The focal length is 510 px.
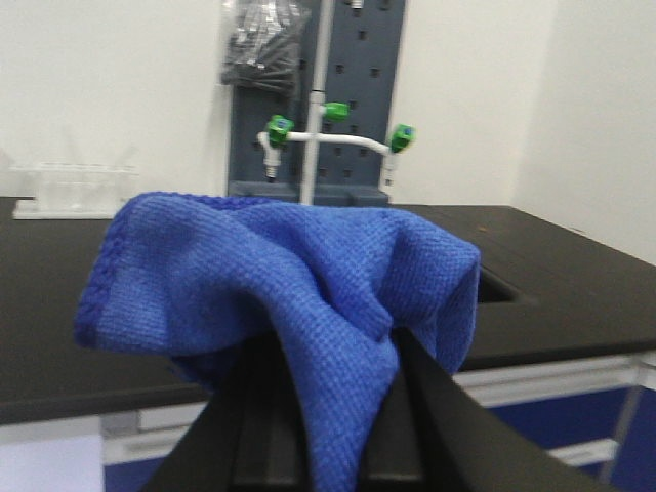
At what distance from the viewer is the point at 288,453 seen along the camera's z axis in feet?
0.27

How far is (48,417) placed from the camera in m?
0.52

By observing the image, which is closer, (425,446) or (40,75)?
(425,446)

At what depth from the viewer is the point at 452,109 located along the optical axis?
1.44 meters

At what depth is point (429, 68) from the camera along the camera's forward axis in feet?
4.51

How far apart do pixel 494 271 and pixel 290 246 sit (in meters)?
0.96

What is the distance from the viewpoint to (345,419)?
0.09m

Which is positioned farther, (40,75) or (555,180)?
(555,180)

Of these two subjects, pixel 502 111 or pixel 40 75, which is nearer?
pixel 40 75

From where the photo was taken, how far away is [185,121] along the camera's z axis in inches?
47.65

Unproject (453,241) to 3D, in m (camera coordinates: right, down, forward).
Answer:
(0.027, 0.003, 0.112)

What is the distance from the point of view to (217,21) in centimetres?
116.0

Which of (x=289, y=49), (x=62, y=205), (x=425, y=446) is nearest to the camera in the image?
(x=425, y=446)

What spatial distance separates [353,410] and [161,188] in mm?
1236

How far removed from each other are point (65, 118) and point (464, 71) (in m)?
1.01

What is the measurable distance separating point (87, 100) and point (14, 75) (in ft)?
0.47

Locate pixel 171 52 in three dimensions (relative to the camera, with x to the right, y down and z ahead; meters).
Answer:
(-0.352, -0.397, 1.151)

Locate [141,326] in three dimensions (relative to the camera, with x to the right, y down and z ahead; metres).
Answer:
(-0.037, 0.019, 0.101)

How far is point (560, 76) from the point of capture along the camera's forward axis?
1407 mm

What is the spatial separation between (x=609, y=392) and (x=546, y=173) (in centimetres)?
78.9

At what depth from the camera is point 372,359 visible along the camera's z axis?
0.10m

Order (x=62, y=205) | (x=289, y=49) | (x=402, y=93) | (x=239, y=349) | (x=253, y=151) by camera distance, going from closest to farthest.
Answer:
1. (x=239, y=349)
2. (x=62, y=205)
3. (x=289, y=49)
4. (x=253, y=151)
5. (x=402, y=93)
